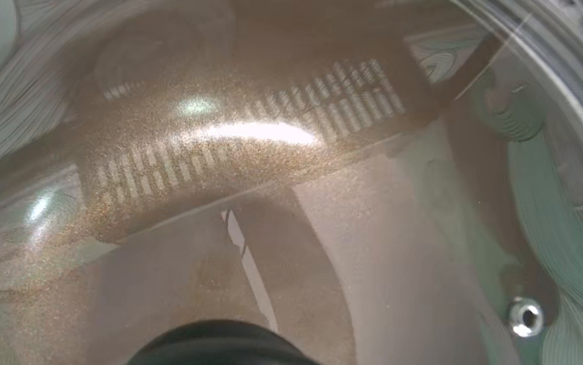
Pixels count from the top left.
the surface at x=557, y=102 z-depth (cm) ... 16
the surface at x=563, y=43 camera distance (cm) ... 15
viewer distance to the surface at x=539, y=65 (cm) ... 15
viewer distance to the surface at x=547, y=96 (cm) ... 16
